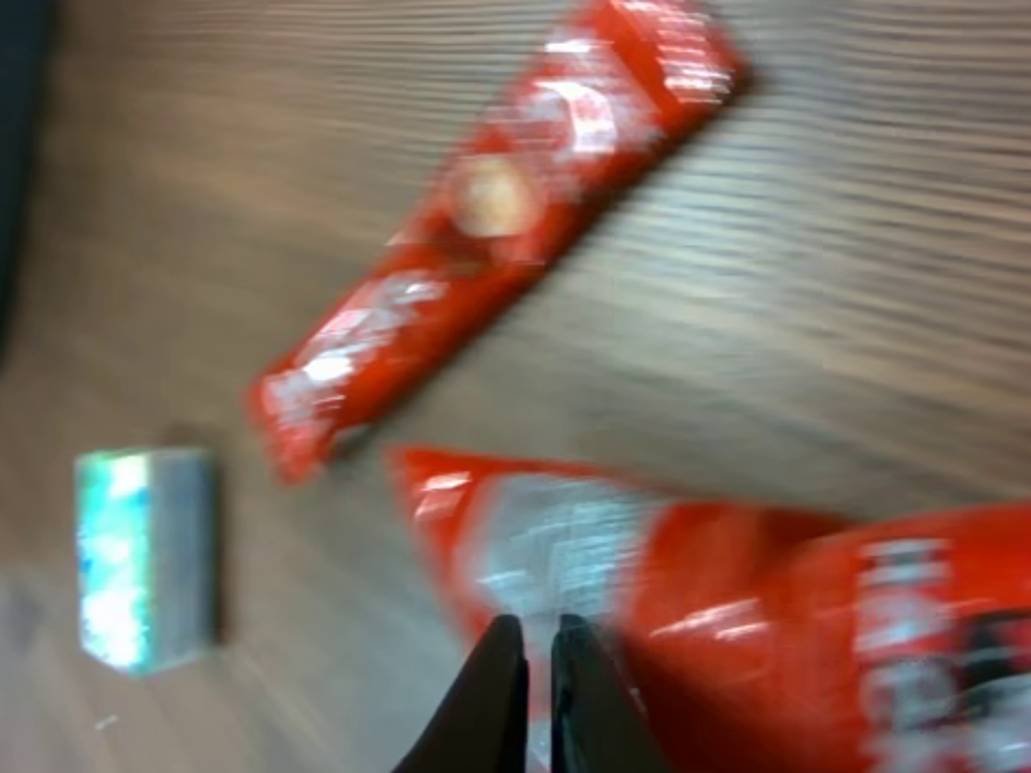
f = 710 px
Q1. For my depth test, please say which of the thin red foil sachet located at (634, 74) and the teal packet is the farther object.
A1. The teal packet.

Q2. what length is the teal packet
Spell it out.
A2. Three inches.

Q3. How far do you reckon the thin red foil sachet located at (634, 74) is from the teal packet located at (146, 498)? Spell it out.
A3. Eight inches.

